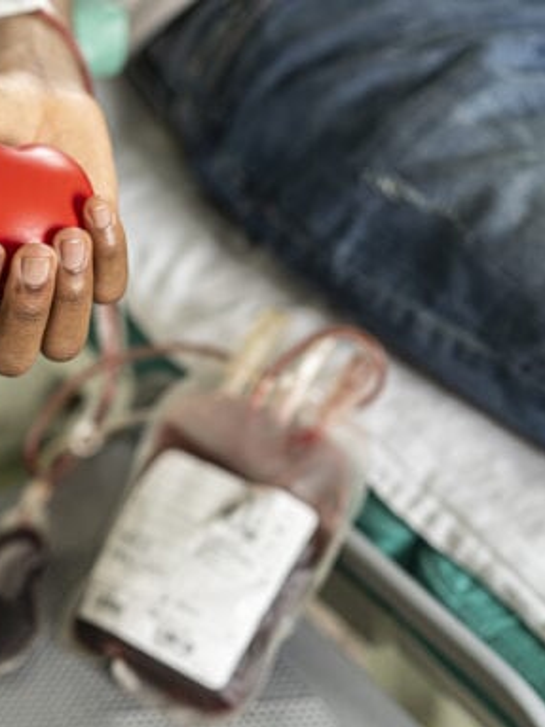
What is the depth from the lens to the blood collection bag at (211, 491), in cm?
74.8
